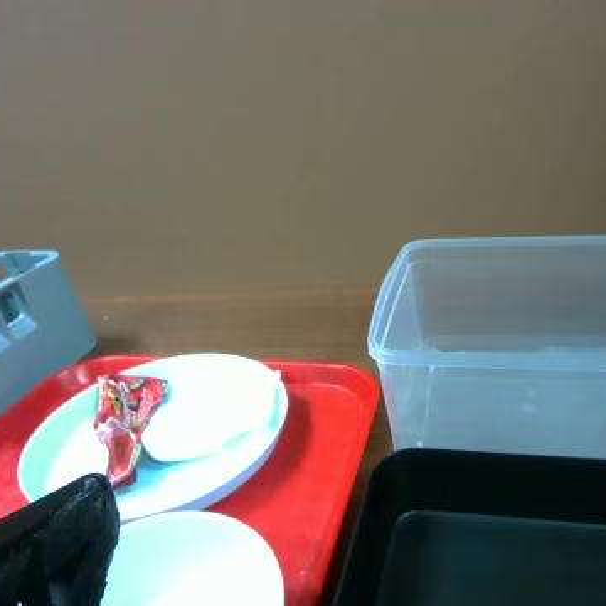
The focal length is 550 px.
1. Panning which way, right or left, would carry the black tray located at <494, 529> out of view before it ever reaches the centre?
Left.
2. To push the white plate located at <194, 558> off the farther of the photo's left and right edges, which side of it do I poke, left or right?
Left.
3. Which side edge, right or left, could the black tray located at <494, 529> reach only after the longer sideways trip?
Left.
